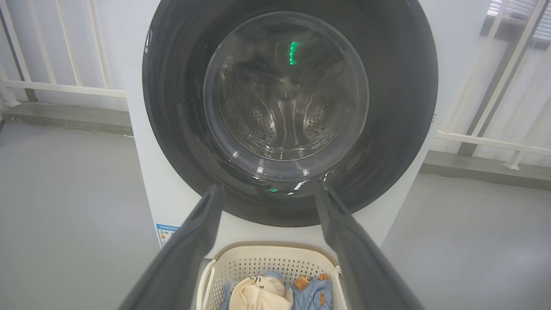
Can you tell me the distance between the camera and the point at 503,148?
1432 millimetres

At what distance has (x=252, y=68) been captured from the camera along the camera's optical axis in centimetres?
38.2

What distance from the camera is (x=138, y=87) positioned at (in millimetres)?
382

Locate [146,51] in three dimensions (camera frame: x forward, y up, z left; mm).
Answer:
(331, 186, 208)

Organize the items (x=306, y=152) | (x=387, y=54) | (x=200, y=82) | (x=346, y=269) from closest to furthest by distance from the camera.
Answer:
(x=346, y=269), (x=387, y=54), (x=200, y=82), (x=306, y=152)

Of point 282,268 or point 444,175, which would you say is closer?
point 282,268

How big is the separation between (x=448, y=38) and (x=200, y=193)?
20.64 inches

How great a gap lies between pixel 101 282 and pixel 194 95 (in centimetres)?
54.7

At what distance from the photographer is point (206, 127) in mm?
417

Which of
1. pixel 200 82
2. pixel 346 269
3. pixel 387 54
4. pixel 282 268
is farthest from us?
pixel 282 268

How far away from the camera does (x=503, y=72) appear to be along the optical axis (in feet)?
3.752

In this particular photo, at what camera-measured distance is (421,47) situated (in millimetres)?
288

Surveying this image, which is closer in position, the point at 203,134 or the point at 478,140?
the point at 203,134

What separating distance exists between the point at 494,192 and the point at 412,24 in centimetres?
147.5

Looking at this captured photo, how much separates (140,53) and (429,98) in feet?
1.576

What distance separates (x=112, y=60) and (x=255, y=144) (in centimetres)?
126.9

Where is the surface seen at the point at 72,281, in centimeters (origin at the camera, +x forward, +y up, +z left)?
(52.0, -29.7, 52.9)

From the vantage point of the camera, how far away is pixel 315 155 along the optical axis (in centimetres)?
45.7

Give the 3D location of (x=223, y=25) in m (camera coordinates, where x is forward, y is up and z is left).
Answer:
(0.323, 0.220, 0.082)

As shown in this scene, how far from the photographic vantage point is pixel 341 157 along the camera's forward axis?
1.406ft

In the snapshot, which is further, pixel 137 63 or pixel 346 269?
pixel 137 63

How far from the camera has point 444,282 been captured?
25.37 inches

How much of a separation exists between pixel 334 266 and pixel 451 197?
38.98 inches
